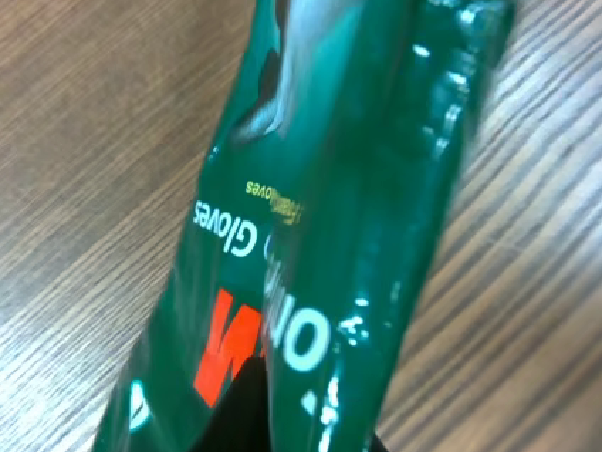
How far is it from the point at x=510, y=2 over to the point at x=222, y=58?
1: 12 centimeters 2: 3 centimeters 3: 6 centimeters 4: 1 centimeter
1
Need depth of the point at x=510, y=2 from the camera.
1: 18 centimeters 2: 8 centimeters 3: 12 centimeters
1
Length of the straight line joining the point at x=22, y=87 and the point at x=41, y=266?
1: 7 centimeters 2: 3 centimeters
1
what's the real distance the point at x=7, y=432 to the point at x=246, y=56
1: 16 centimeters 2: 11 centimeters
1
